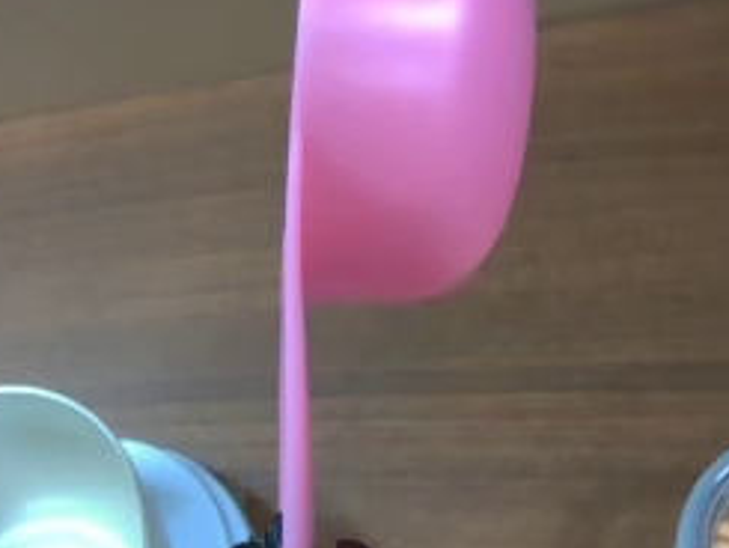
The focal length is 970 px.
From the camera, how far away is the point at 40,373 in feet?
1.699

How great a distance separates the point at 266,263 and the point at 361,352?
0.083 metres

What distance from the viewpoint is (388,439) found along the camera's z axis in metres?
0.436

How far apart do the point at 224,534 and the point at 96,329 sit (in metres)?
0.181

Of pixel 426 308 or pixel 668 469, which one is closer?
pixel 668 469

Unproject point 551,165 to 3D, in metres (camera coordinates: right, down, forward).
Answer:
(0.094, -0.056, 0.496)

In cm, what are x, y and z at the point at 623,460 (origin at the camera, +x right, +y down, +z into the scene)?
(10.4, 7.5, 40.1)

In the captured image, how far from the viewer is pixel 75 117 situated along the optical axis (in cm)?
63.7

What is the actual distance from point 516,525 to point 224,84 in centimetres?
34.1

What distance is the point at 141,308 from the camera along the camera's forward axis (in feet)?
1.717

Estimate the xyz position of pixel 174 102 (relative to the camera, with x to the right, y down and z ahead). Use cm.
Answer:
(-12.4, -11.1, 61.5)

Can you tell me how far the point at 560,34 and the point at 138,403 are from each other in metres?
0.307

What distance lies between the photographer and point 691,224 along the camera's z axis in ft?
1.489

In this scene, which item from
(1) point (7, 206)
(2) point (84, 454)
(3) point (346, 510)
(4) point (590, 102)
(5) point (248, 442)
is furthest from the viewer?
(1) point (7, 206)

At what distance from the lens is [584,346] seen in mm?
435

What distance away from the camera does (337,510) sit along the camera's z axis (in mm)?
423

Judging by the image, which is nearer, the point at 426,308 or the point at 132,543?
the point at 132,543

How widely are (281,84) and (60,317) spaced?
7.61 inches

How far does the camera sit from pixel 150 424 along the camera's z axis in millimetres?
477

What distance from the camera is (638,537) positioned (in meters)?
0.382

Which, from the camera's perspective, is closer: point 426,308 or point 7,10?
point 426,308

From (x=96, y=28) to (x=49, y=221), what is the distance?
0.404ft

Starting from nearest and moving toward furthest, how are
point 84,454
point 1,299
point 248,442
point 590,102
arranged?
point 84,454
point 248,442
point 590,102
point 1,299
